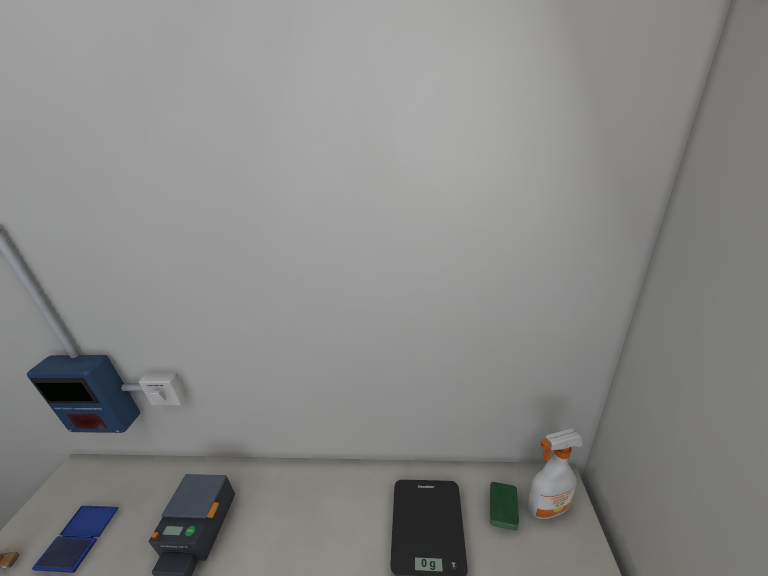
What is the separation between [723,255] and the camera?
1.706ft

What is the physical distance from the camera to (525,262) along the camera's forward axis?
710 millimetres

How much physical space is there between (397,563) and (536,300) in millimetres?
658

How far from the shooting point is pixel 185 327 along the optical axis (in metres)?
0.858

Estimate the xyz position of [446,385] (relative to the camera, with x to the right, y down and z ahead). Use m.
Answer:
(0.155, 0.241, 0.887)

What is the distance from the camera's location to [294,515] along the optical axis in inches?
36.51

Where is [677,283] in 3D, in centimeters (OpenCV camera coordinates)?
(50.3, -0.8, 61.5)

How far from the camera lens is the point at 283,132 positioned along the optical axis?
0.624 metres

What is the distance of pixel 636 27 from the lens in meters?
0.517

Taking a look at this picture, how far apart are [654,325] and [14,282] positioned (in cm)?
137.8

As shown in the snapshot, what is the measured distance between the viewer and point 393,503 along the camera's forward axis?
3.012 feet

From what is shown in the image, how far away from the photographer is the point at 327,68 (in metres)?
0.571

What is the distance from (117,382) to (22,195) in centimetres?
48.6

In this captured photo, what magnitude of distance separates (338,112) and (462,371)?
0.618m

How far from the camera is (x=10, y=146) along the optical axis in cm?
67.2

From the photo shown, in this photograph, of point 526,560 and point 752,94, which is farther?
point 526,560

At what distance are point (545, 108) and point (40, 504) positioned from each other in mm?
1578

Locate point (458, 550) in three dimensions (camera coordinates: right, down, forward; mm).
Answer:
(169, 595, 814)

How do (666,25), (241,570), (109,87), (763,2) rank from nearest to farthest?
1. (763,2)
2. (666,25)
3. (109,87)
4. (241,570)

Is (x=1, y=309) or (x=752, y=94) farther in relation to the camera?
(x=1, y=309)

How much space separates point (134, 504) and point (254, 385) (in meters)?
0.489

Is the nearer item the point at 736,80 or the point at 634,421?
the point at 736,80

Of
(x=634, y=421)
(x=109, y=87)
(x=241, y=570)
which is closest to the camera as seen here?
(x=109, y=87)
